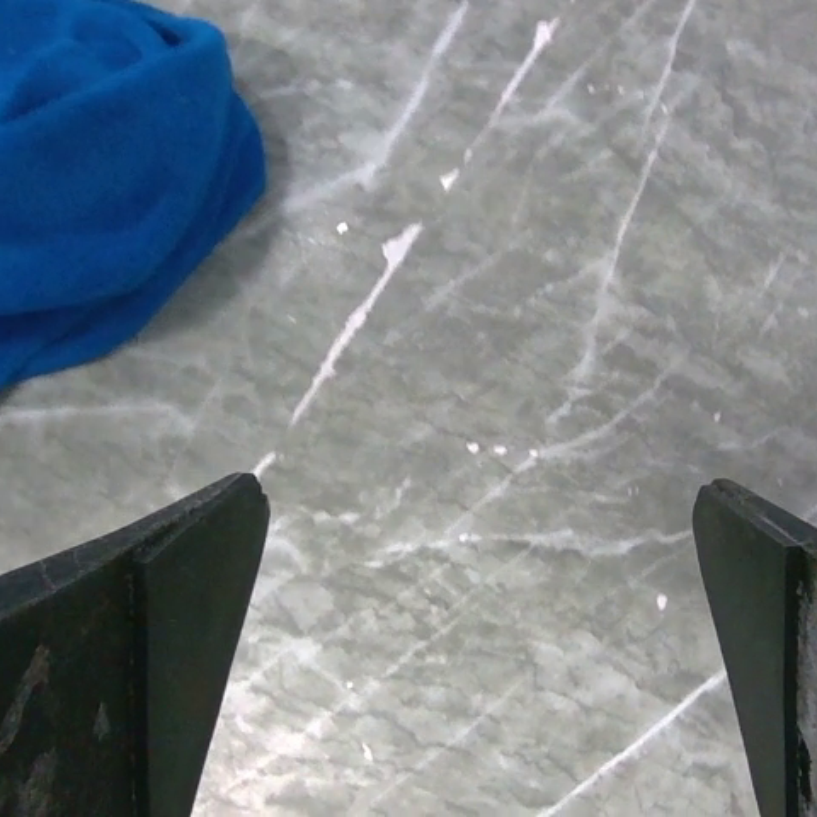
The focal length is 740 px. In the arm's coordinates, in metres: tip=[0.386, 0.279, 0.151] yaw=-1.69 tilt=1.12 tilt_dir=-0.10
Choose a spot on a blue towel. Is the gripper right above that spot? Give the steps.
Blue towel: at (19, 140)
Going straight down, the gripper lands at: (507, 542)
Error right in the picture ≈ -0.180 m
Error up in the picture ≈ 0.145 m
Picture right, in the arm's axes = (cos(yaw), sin(yaw)) = (cos(-1.69), sin(-1.69)) = (-0.119, -0.993)
Picture up, in the arm's axes = (-sin(yaw), cos(yaw)) = (0.993, -0.119)
Move = error right × picture right + error up × picture up = -0.180 × (-0.119, -0.993) + 0.145 × (0.993, -0.119) = (0.165, 0.161) m
Goal = tip + move = (0.386, 0.279) + (0.165, 0.161) = (0.551, 0.440) m
Distance to move = √(0.165² + 0.161²) = 0.231 m
Lined up (within 0.02 m)? 0.231 ≥ 0.02, so no
